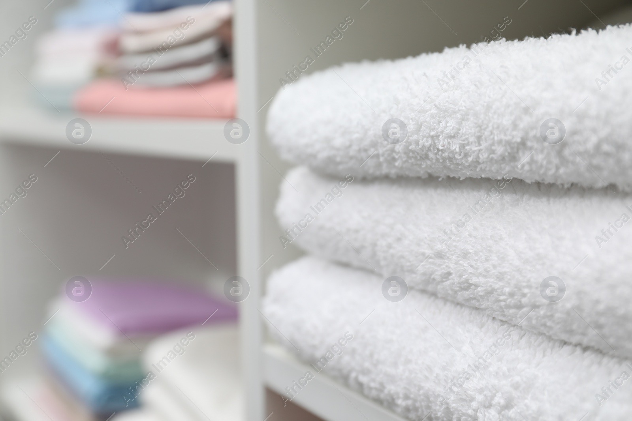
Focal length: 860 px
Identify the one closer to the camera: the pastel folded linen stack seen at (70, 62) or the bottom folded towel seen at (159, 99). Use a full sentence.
Of the pastel folded linen stack seen at (70, 62) and the bottom folded towel seen at (159, 99), the one in front from the camera's view is the bottom folded towel.

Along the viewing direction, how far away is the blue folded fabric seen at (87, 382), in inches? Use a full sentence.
The camera is separated from the blue folded fabric seen at (87, 382) by 61.7 inches.

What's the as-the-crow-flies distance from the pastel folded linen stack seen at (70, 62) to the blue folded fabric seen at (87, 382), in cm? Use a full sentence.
The vector from the pastel folded linen stack seen at (70, 62) to the blue folded fabric seen at (87, 382) has a length of 61.2 centimeters.

